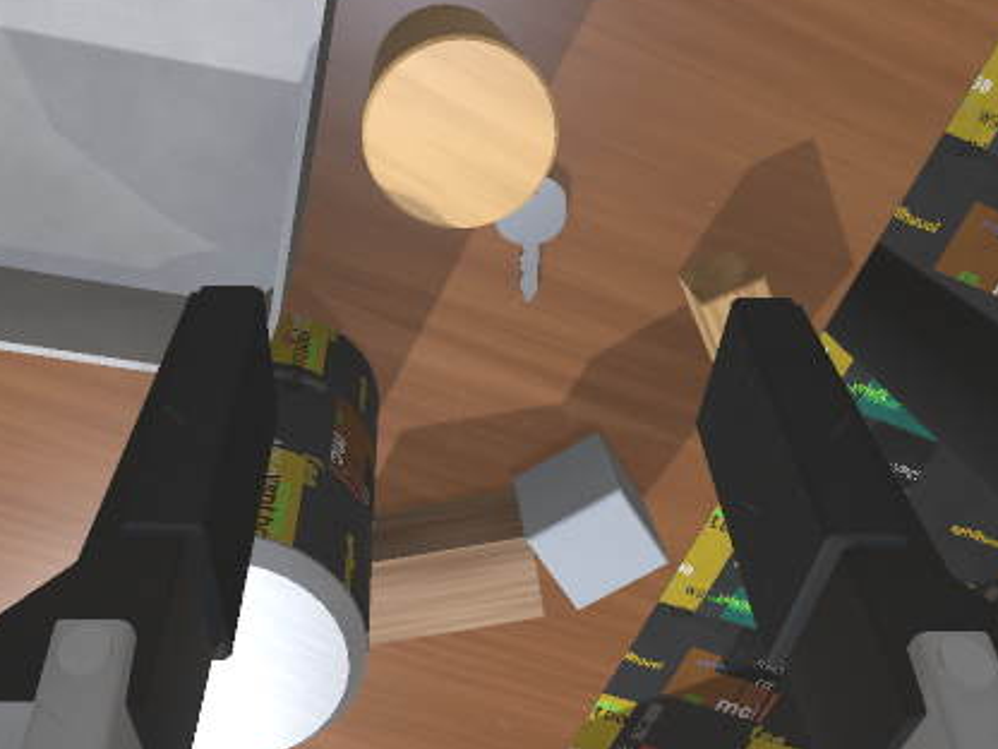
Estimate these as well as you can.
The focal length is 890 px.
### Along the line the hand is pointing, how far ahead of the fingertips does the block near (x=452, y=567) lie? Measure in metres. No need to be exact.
0.09m.

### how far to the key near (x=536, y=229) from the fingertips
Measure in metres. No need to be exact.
0.17m.

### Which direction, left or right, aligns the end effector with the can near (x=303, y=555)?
Left.

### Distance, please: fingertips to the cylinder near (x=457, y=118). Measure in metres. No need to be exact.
0.09m.

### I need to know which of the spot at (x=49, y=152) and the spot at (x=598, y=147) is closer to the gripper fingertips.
The spot at (x=598, y=147).

